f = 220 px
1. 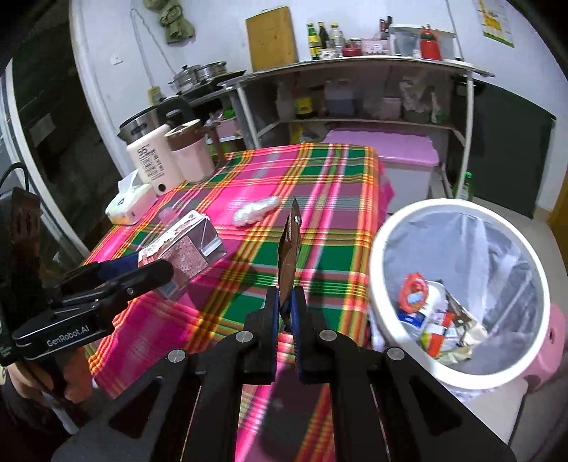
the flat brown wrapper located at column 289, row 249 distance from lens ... 126 mm
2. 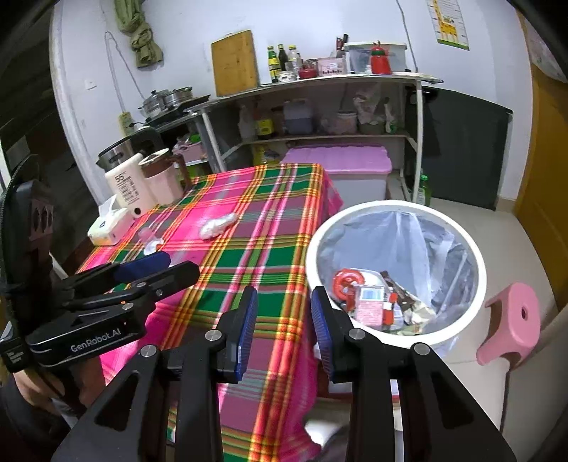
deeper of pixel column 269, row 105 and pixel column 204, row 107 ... pixel column 269, row 105
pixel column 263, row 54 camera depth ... 971 mm
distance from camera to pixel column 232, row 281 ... 275 mm
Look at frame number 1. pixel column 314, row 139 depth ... 1209 mm
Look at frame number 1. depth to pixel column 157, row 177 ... 454 mm
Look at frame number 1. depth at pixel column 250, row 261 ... 252 mm
